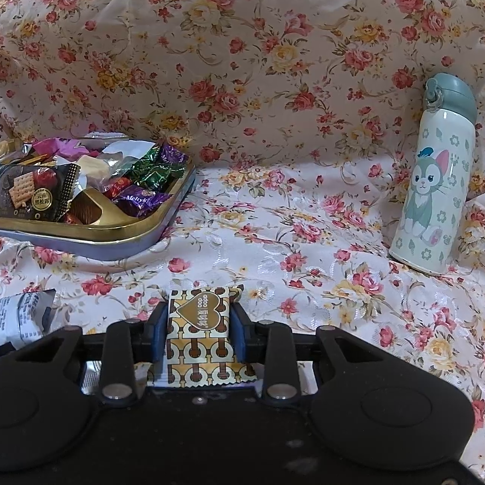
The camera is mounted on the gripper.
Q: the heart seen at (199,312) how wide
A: 19 mm
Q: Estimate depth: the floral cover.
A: 257 mm
